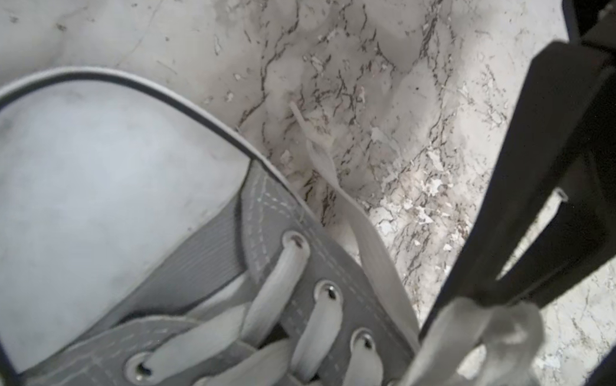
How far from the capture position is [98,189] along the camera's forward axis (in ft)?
0.344

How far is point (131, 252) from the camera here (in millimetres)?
103

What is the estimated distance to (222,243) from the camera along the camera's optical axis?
0.110 metres

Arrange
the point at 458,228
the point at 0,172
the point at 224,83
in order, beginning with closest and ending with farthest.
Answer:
the point at 0,172
the point at 224,83
the point at 458,228

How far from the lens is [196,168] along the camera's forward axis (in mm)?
113

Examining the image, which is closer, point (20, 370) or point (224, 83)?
point (20, 370)

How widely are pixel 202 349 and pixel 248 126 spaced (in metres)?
0.088

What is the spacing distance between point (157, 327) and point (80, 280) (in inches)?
0.75

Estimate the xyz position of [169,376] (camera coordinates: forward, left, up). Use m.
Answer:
(0.105, 0.032, -0.042)

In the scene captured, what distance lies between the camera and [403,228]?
0.587 ft

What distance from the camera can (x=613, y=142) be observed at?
0.081 meters

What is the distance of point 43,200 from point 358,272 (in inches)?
3.22

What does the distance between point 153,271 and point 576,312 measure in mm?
220

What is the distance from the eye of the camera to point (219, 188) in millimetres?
113

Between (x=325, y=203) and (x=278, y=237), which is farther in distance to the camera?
(x=325, y=203)

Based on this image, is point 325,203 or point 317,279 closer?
point 317,279

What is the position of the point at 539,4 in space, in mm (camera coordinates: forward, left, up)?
(260, -167, 127)

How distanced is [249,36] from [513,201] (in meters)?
0.133

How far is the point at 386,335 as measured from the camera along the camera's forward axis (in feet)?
0.375

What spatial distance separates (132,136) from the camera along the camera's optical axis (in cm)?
11.0

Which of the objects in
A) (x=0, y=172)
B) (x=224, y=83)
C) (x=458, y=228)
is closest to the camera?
(x=0, y=172)

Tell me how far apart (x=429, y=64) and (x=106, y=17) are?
5.79 inches

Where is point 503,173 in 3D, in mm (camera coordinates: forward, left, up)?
(86, -46, 4)
